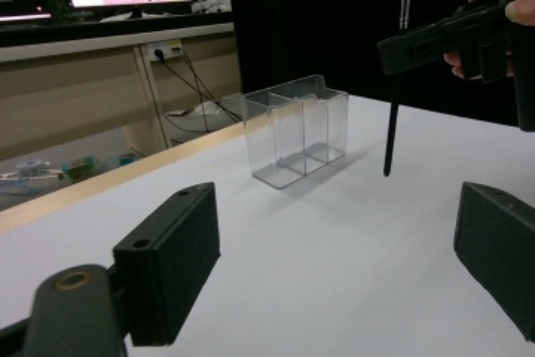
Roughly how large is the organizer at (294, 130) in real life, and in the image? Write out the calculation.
Physical size: about 13.5 cm
Edge pixels: (247, 144), (348, 119)
Apparent size = sqrt((348 - 247)^2 + (144 - 119)^2) = 104 px
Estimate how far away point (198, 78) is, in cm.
155.6
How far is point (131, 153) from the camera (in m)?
1.967
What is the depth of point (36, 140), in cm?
132.9
